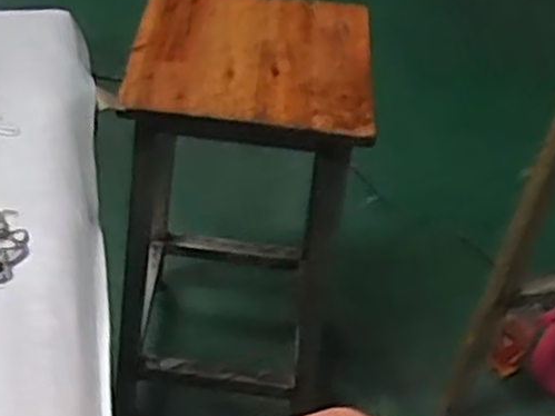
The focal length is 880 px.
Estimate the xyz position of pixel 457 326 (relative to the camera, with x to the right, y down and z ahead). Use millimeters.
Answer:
(321, 212, 1593)

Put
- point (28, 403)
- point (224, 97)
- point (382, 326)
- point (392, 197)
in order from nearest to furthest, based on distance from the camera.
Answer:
point (28, 403) → point (224, 97) → point (382, 326) → point (392, 197)

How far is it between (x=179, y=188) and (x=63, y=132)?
125.7 cm

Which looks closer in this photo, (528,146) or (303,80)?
(303,80)

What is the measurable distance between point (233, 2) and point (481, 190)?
2.934 ft

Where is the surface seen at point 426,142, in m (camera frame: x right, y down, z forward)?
(0.318, -0.139, 1.902)

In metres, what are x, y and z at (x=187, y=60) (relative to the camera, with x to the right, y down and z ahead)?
(-0.113, -0.185, 1.096)

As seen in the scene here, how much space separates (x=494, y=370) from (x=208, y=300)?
50.9 centimetres

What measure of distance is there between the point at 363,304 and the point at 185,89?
2.097 feet

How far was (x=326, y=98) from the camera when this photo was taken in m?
1.064

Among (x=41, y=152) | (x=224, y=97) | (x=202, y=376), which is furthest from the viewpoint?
(x=202, y=376)

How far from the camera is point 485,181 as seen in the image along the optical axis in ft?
6.264

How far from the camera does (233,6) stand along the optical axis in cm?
120.3

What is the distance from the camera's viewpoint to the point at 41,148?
2.231ft

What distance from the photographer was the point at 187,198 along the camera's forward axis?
1.993 metres

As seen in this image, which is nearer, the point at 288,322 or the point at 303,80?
the point at 303,80

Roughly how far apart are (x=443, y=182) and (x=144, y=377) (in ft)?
2.756

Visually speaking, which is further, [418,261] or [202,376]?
[418,261]

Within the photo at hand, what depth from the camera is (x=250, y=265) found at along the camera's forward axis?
1.621 m

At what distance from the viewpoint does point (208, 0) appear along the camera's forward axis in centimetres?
119.3

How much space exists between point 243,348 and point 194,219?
54.4cm

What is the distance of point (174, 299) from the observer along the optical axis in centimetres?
154.0

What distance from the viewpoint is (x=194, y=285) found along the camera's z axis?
157.6 centimetres
